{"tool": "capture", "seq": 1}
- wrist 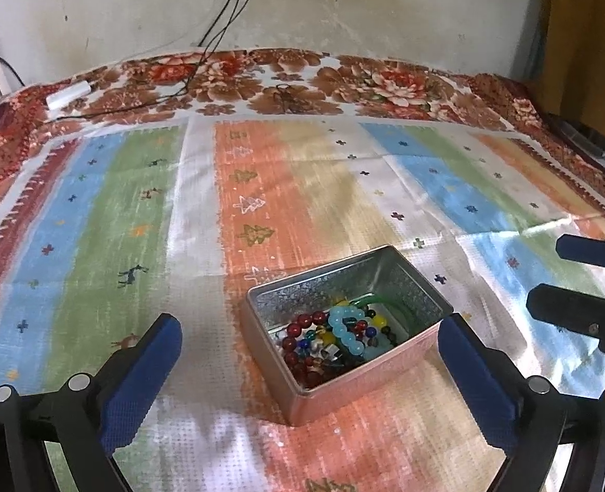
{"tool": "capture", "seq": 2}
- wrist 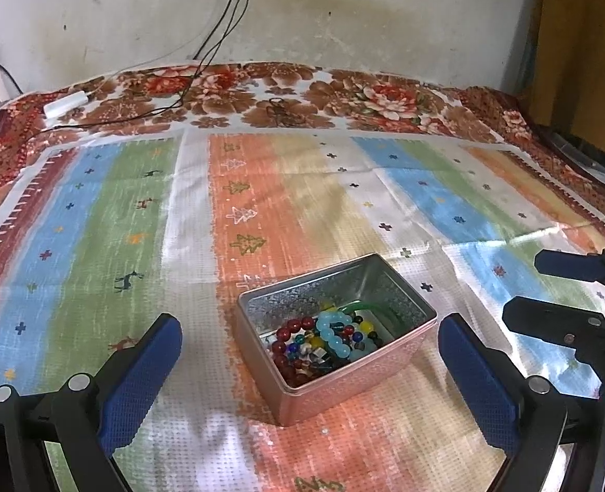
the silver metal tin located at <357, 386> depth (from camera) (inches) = 9.2
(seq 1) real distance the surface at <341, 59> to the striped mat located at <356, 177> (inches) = 24.1
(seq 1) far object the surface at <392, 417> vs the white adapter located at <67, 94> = white adapter located at <67, 94>
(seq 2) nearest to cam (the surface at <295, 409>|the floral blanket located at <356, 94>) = surface at <295, 409>
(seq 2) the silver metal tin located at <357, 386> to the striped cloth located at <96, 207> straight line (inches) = 16.6
